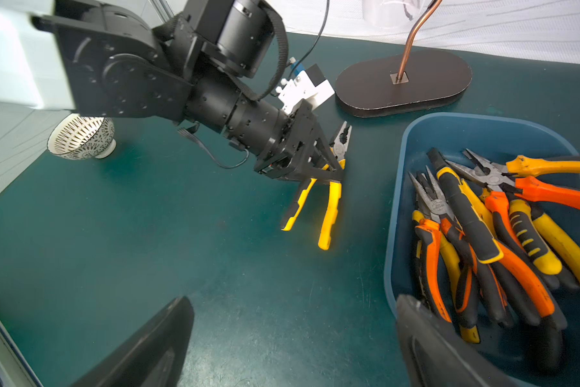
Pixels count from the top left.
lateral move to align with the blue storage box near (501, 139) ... 26.4 cm to the right.
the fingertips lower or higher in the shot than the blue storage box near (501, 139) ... Lower.
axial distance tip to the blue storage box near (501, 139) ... 21.1 cm.
